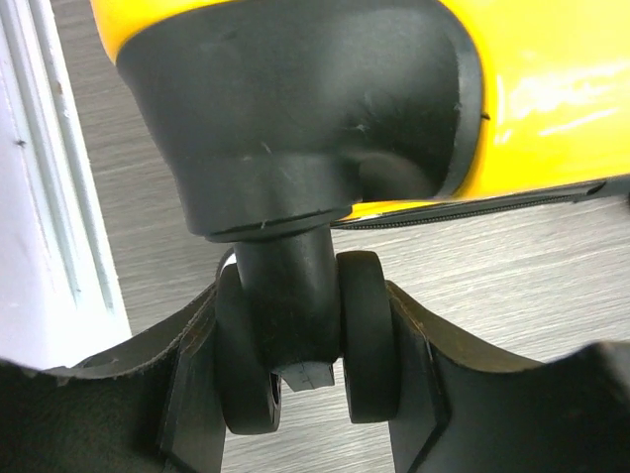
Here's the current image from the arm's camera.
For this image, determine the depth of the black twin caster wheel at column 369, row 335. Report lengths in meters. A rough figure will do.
Around 0.10 m

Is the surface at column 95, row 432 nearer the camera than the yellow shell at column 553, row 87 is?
Yep

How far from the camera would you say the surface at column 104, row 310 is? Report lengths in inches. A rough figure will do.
Around 12 in

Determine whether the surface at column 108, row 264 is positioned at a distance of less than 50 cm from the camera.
Yep

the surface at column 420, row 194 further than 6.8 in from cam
Nope

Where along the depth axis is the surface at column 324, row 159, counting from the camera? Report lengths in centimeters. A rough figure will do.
Around 8 cm

